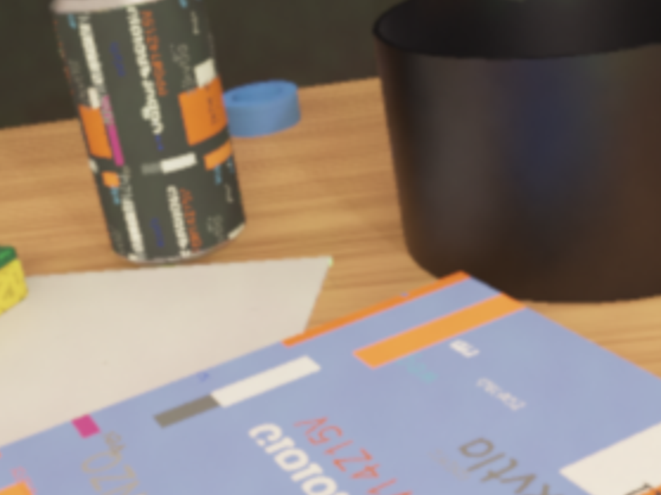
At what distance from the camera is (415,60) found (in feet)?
1.39

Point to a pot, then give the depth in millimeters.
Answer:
[595,131], 395 millimeters

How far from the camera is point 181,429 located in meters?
0.33

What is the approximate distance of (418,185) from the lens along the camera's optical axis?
452 mm

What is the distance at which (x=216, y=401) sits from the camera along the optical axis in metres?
0.34

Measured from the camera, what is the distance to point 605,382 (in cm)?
31.7

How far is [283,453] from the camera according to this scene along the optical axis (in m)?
0.31

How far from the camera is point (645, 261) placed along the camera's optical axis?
41.5 centimetres

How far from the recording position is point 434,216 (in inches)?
17.67

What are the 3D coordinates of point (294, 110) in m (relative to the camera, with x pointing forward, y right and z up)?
(0.690, -0.022, 0.083)
